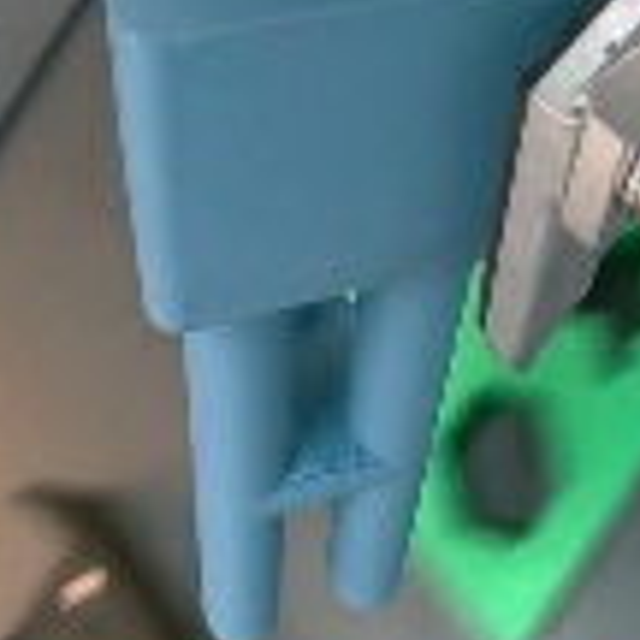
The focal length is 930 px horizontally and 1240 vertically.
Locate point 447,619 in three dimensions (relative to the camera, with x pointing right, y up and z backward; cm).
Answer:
(6.0, -10.6, -43.8)

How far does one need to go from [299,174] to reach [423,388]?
6.5 cm

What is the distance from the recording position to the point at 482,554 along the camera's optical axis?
388 mm

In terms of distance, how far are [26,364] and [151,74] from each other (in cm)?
43.1

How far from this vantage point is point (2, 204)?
0.543m

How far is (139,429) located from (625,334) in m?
0.253

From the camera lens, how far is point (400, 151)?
0.142m

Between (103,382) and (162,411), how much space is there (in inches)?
1.53

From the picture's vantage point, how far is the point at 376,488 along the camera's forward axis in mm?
216

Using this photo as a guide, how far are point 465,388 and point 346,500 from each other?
180 millimetres

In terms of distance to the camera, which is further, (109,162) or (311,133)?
(109,162)

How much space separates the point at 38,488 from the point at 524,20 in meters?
0.356

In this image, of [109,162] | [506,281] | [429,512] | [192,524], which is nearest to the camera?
[506,281]

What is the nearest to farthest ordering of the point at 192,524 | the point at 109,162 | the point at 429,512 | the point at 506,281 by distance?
1. the point at 506,281
2. the point at 429,512
3. the point at 192,524
4. the point at 109,162

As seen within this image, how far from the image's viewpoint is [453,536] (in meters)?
0.393

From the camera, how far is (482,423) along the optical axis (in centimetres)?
44.0

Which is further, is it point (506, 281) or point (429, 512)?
point (429, 512)

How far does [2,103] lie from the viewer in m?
0.541

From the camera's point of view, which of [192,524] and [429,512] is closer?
[429,512]

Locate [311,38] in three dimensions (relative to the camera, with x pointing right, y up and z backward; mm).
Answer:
(-1, 28, -122)

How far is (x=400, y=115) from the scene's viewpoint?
13.7cm

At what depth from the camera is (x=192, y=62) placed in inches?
4.71

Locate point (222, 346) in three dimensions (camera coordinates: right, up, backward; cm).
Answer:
(-1.8, -0.4, -17.5)
